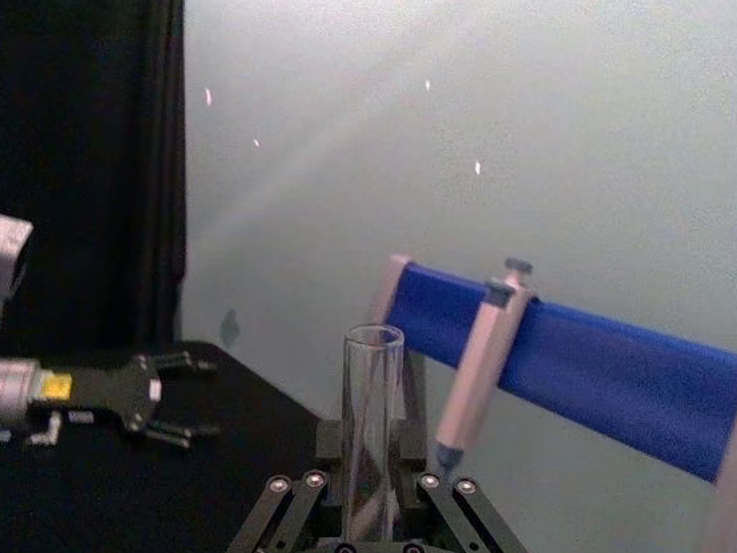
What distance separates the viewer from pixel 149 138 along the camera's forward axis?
996 millimetres

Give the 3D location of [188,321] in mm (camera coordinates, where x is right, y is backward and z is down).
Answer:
(-375, -1073, 92)

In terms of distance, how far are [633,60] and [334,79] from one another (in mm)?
381

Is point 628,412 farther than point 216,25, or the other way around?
point 216,25

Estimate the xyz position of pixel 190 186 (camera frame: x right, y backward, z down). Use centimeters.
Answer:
(-35.4, -102.5, -17.9)

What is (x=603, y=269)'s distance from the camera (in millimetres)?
441

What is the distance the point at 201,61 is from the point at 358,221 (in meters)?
0.536

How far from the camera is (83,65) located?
91.1 centimetres

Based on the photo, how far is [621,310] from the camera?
1.416 feet

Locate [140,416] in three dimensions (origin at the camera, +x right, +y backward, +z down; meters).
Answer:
(-0.188, -0.422, 0.115)

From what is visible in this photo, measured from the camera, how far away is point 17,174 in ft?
2.882

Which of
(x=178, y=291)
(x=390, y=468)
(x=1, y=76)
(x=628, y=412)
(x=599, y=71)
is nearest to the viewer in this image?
(x=390, y=468)

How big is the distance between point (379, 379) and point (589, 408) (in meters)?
0.237

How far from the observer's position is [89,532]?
0.465m

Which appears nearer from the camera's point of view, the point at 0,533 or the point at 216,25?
the point at 0,533

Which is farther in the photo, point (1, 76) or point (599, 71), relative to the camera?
point (1, 76)

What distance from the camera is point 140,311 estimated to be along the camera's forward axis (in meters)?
1.045

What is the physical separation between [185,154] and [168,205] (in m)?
0.107

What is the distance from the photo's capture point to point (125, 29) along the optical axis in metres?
0.944

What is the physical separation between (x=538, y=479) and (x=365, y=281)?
0.972 feet

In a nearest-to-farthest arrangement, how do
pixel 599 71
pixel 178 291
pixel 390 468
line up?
pixel 390 468
pixel 599 71
pixel 178 291

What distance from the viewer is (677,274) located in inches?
15.75

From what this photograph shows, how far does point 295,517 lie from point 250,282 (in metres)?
0.775
